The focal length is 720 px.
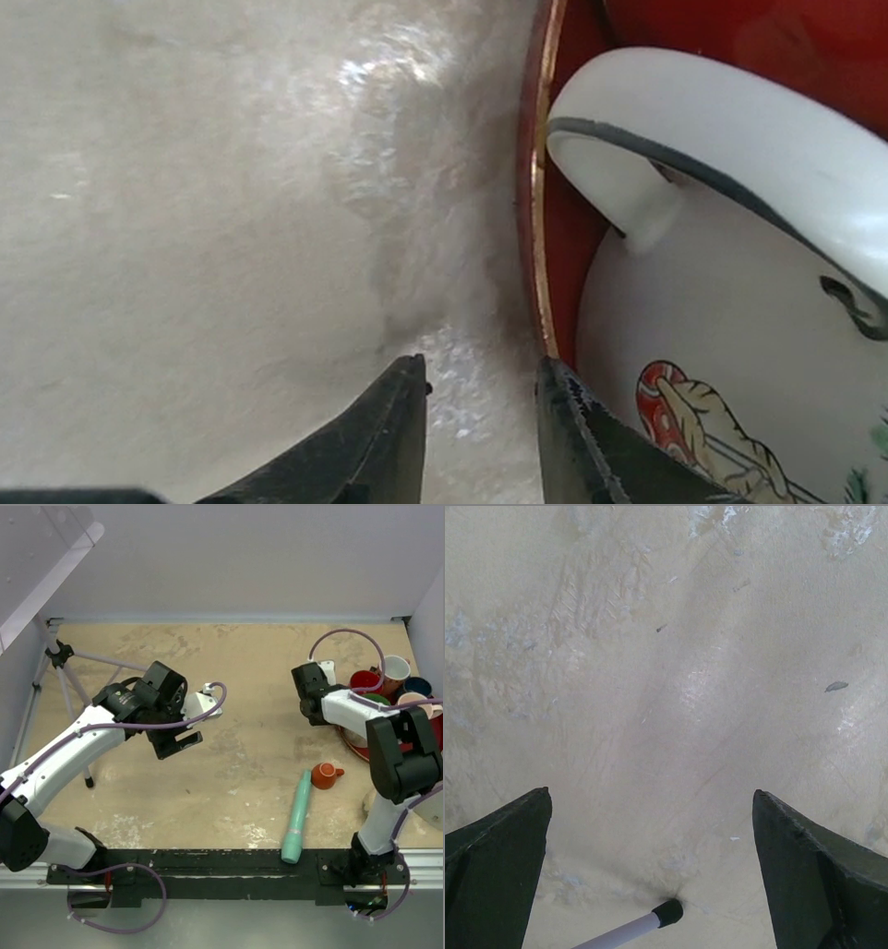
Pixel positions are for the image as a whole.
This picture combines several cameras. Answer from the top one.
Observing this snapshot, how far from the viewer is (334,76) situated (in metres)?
0.153

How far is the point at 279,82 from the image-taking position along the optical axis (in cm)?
15.0

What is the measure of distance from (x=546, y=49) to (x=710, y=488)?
8.7cm

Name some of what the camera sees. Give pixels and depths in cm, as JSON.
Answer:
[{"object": "red tray", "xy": [564, 235], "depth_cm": 17.2}]

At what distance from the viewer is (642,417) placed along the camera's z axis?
5.89 inches

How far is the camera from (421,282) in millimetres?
169

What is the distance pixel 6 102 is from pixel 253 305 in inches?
2.30

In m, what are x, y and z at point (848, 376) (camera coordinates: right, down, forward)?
(0.061, 0.019, 0.103)

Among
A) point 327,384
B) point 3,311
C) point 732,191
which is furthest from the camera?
point 327,384

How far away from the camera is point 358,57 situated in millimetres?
155

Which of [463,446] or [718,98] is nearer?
[718,98]

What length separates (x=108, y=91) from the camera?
14.0cm

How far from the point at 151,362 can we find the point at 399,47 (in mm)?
85

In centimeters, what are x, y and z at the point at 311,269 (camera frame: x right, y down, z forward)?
(-2.9, 0.4, 15.9)

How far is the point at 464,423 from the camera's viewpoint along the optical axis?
0.591ft

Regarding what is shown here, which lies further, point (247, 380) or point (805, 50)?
point (247, 380)

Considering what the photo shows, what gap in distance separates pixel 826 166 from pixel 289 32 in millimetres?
106

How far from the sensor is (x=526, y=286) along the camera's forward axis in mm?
176
